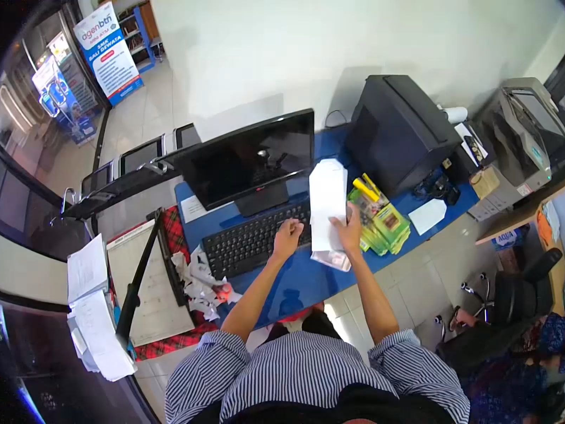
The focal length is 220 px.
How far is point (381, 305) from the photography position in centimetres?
39.6

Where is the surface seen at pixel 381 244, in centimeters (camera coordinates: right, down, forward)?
(31.2, 10.3, 63.1)

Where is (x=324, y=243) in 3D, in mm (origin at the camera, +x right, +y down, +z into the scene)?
(115, 85, 582)

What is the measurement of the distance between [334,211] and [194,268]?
0.481m

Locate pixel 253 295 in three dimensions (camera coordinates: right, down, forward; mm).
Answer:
(-64, 175, 432)

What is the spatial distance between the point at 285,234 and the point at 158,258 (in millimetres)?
463

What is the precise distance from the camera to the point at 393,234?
0.621 meters

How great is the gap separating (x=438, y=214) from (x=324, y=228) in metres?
0.546

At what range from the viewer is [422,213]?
72.2cm

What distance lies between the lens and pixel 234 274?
2.141 feet

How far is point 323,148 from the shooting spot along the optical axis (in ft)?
3.060

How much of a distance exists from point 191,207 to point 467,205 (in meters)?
1.202

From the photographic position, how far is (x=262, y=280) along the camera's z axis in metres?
0.460

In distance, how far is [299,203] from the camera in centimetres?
73.5

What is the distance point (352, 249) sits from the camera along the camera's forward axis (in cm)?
49.1

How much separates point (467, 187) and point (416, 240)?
17.02 inches

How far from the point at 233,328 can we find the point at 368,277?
305mm

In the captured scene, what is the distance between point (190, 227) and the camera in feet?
2.382
